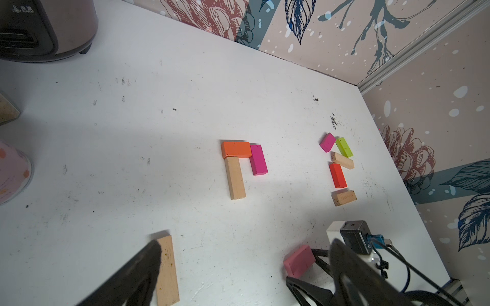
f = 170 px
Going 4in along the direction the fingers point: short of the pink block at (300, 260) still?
yep
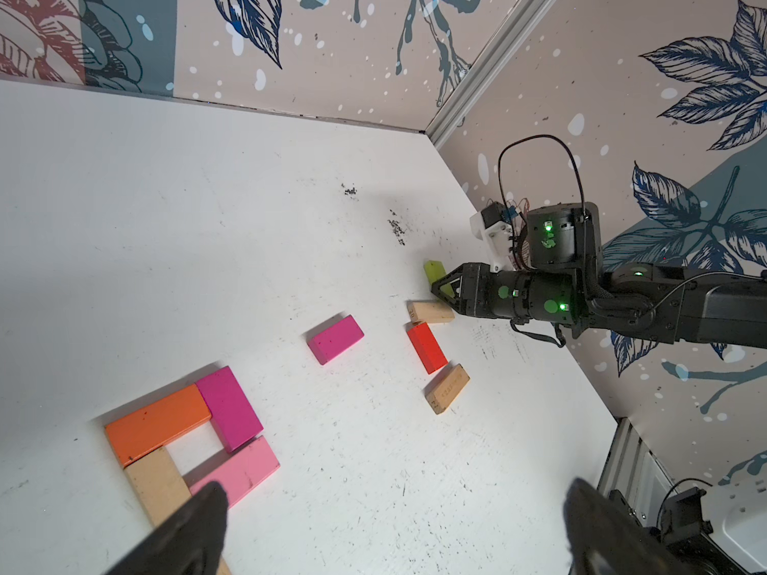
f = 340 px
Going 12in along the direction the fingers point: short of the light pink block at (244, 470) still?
nope
